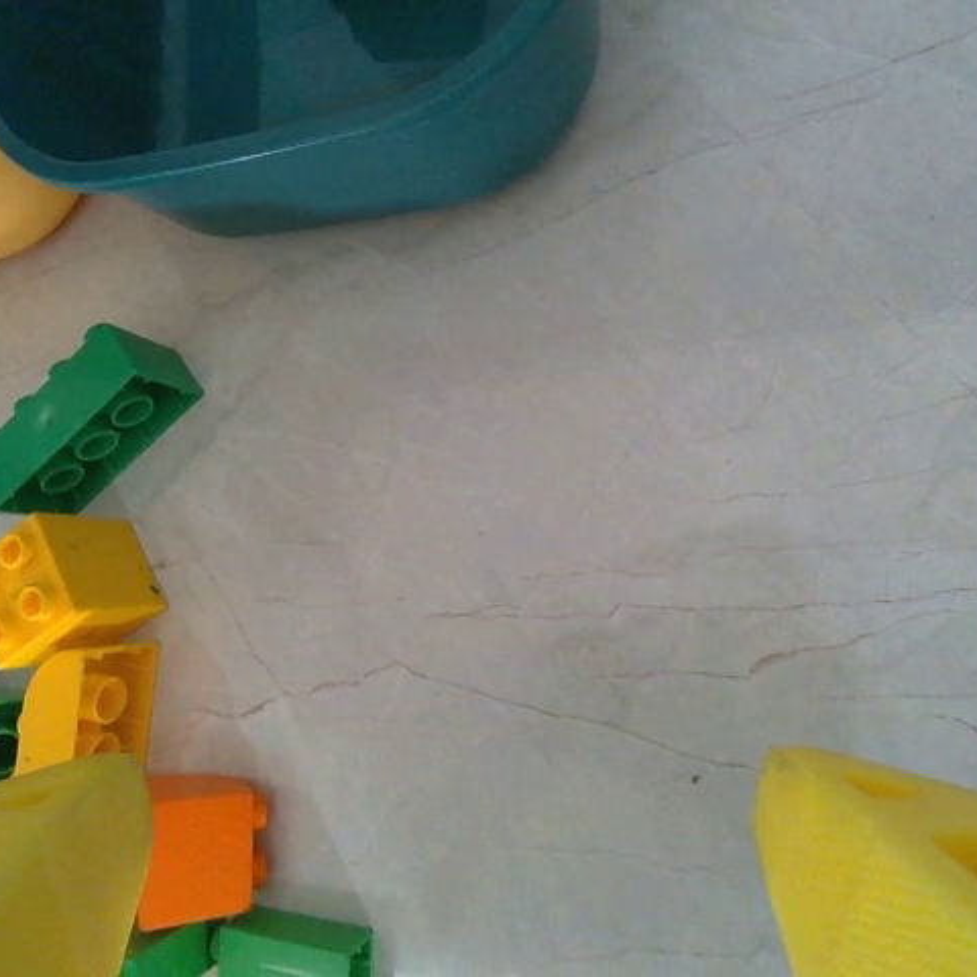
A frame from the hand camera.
Looking at a transparency of this image from the side where it reads correctly, is the orange brick near (208, 866) to the right or left?
left
Seen from the wrist camera, should the robot steer its gripper right or left to retreat from the yellow lego near (68, 581)?
right
Suppose the orange brick near (208, 866) was the goal and the gripper had been traveling to the left as the camera sees it. Has it stopped short or overshot?
stopped short
If the items were listed from top to bottom as they appear in the image, would the green lego near (117, 395) come before the yellow lego near (68, 581)?
yes
